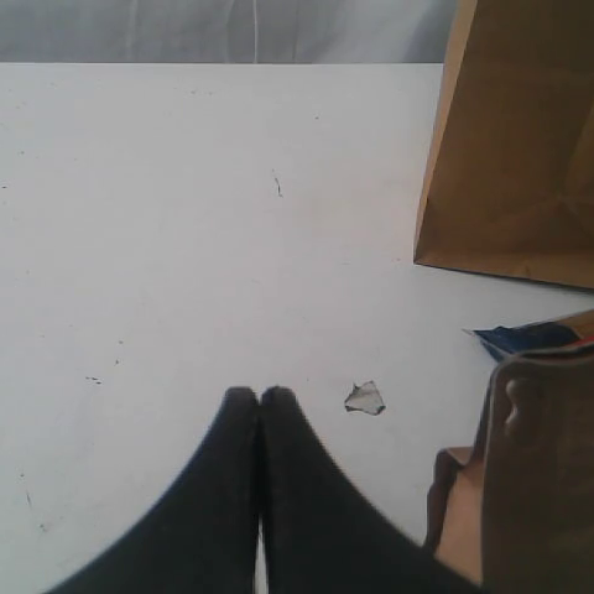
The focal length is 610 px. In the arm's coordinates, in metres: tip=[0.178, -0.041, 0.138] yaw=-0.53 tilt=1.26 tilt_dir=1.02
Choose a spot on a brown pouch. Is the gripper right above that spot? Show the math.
Brown pouch: at (537, 182)
Where the gripper would land: below the picture
Offset right in the picture ≈ 0.174 m
Offset up in the picture ≈ 0.247 m
Picture right, in the arm's axes = (cos(yaw), sin(yaw)) = (cos(-0.53), sin(-0.53)) = (0.863, -0.506)
Picture up, in the arm's axes = (-sin(yaw), cos(yaw)) = (0.506, 0.863)
Move = offset right × picture right + offset up × picture up = 0.174 × (0.863, -0.506) + 0.247 × (0.506, 0.863) = (0.275, 0.125) m
Target = tip + move = (0.178, -0.041) + (0.275, 0.125) = (0.453, 0.084) m
Distance to move = √(0.275² + 0.125²) = 0.302 m
Lined up (within 0.02 m)? 0.302 ≥ 0.02, so no
